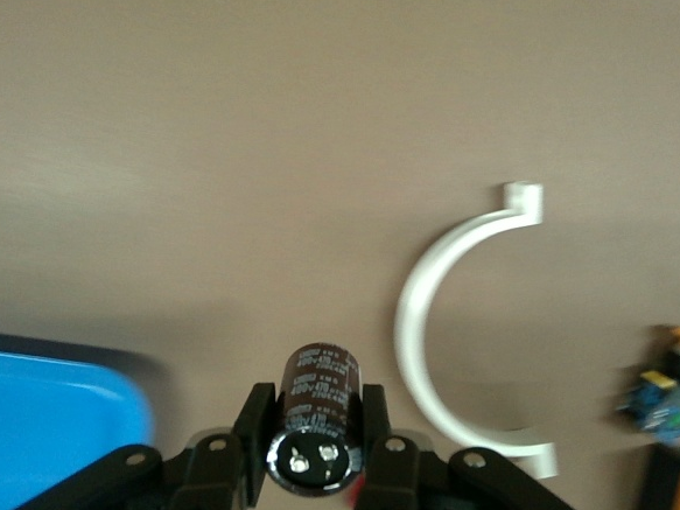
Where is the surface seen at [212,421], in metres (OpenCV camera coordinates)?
(-0.083, 0.109, 0.295)

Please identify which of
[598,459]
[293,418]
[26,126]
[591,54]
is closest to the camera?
[293,418]

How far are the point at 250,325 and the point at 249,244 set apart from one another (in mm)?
52

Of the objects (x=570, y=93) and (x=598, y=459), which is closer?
(x=570, y=93)

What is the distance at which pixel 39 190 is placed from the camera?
0.892ft

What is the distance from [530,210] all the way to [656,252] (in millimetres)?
113

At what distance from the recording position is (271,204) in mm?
286

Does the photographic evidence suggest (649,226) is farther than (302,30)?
Yes

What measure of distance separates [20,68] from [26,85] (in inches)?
0.40

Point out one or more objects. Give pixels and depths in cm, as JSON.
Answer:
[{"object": "capacitor", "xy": [315, 420], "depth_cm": 13.2}]

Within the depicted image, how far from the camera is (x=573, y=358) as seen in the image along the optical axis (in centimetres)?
31.6

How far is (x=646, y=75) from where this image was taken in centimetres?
30.1

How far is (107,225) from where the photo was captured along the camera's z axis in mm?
278

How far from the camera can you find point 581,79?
0.974ft

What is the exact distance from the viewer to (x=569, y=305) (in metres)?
0.312

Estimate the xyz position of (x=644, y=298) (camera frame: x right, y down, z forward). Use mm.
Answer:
(217, 31, 316)

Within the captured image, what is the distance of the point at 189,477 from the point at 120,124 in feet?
0.773

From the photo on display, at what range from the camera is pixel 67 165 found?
27.2 centimetres
